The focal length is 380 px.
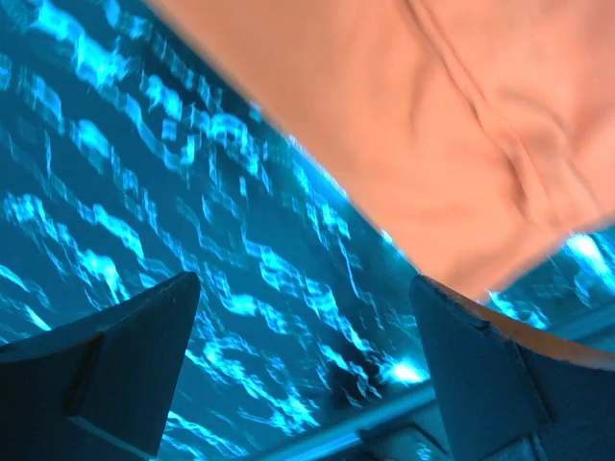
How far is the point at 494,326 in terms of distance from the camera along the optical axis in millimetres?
92

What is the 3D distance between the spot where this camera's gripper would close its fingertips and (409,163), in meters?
0.156

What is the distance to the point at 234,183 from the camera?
294mm

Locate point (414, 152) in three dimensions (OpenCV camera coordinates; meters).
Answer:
(0.074, -0.058, 0.263)

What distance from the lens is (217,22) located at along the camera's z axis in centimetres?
23.7

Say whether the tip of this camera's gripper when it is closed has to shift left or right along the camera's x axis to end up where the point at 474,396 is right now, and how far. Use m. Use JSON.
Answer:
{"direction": "right", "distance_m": 0.044}

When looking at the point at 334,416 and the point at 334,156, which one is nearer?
the point at 334,156

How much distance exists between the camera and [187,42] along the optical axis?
247 millimetres

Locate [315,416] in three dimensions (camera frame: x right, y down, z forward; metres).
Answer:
(0.008, 0.209, 0.427)

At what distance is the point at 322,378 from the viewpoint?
394mm

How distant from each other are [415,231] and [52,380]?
0.256 metres

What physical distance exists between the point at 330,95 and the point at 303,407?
0.337m

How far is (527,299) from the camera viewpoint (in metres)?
0.312

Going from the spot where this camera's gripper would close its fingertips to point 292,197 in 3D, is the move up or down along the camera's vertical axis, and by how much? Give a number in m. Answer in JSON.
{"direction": "up", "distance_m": 0.048}

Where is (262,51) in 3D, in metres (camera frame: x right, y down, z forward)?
(-0.030, -0.119, 0.243)

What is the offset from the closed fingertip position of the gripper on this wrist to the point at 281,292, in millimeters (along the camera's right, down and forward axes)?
(-24, 34, 194)

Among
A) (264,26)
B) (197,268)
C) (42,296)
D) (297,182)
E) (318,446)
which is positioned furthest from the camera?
(318,446)

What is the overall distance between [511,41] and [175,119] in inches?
8.92

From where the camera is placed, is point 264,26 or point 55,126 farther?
point 55,126

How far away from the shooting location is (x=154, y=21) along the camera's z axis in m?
0.243

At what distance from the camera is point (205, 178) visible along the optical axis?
0.295m

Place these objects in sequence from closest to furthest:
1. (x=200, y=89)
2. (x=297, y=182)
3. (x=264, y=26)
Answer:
(x=264, y=26) → (x=200, y=89) → (x=297, y=182)

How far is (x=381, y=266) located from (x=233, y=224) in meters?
0.128

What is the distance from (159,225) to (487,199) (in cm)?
26.5

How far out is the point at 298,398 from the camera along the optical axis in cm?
41.4

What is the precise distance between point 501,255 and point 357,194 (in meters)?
0.121
